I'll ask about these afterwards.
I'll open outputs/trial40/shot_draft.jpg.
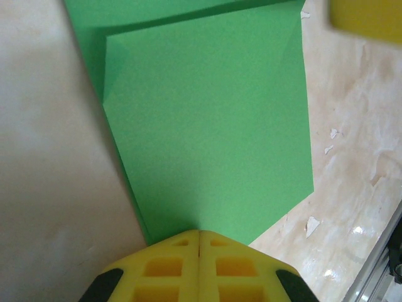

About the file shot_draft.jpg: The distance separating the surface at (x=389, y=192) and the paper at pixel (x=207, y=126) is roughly 0.232 m.
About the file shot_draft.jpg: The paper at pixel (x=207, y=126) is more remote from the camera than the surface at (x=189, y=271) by 0.024 m.
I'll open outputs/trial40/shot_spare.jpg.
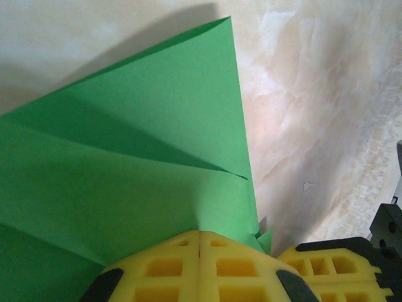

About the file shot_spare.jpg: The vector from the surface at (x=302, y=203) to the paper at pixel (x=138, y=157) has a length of 0.131 m.
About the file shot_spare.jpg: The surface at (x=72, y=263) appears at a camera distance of 0.064 m.
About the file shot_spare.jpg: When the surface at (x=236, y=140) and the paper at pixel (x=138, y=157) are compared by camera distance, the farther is the surface at (x=236, y=140).
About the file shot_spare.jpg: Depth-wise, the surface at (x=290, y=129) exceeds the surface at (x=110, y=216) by 0.052 m.
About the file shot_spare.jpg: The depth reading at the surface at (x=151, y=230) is 0.077 m.
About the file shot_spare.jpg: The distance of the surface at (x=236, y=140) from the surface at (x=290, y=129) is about 0.043 m.
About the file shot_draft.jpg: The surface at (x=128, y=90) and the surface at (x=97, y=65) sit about 0.010 m from each other.
